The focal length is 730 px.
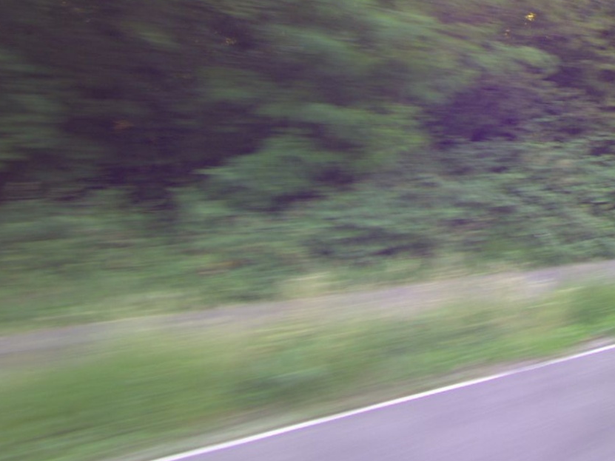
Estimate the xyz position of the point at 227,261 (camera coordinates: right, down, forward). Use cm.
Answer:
(-92, 34, 931)

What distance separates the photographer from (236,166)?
10327 millimetres

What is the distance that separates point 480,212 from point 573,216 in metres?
2.02

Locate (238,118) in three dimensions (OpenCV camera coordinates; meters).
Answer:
(-0.99, -1.61, 11.21)

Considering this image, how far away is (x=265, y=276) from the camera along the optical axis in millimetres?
8894

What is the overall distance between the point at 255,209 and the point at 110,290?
3.54 m

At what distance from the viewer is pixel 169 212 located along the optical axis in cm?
1132

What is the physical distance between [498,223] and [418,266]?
191 centimetres

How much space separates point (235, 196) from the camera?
11526 mm

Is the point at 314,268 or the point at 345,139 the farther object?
the point at 345,139

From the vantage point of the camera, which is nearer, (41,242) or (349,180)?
(41,242)

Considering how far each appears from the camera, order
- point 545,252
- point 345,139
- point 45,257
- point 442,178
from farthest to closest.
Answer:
point 442,178, point 345,139, point 545,252, point 45,257

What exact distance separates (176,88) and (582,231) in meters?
7.42

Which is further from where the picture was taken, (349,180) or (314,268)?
(349,180)

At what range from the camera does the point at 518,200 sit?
11.3 metres

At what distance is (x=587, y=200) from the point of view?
42.1ft

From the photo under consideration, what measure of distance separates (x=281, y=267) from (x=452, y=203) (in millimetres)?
3444

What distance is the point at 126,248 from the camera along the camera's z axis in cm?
981

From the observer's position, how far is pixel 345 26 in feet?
37.7

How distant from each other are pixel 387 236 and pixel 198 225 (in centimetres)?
262

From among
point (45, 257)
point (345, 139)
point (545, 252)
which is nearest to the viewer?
point (45, 257)

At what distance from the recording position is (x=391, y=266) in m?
9.85

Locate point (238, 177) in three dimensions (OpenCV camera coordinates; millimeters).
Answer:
(-878, -682, 10077)
